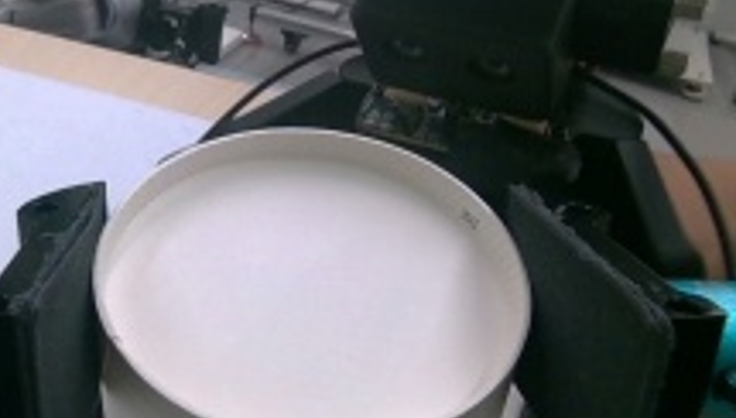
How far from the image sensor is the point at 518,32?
0.144m

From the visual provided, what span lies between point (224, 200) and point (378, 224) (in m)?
0.021

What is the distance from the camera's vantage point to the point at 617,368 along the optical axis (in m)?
0.081

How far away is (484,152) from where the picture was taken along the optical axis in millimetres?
173

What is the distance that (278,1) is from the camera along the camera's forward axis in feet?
8.745

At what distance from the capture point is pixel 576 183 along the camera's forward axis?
17.7 cm

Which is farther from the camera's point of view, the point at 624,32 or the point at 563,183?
the point at 563,183

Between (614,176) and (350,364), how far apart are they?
0.109 meters

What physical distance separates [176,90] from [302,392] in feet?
1.655

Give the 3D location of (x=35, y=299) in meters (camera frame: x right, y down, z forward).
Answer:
(-0.033, 0.009, 0.069)

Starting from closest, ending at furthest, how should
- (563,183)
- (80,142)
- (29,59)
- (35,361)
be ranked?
(35,361)
(563,183)
(80,142)
(29,59)

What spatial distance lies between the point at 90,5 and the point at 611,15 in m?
1.848

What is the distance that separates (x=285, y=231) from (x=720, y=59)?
348.7 centimetres

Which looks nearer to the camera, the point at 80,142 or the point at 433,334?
the point at 433,334

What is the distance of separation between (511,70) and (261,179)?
69mm

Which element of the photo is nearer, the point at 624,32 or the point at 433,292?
the point at 433,292

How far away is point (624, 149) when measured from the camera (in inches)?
6.82

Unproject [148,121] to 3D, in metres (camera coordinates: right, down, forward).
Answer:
(-0.147, -0.059, 0.484)

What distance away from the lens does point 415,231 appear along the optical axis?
0.328ft

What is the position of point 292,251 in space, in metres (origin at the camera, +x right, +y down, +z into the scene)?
(-0.010, 0.005, 0.093)

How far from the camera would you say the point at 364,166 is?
11.0cm

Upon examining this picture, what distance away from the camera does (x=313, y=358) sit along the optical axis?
0.266 ft

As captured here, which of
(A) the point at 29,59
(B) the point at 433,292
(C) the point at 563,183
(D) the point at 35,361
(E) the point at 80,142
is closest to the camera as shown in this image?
(D) the point at 35,361
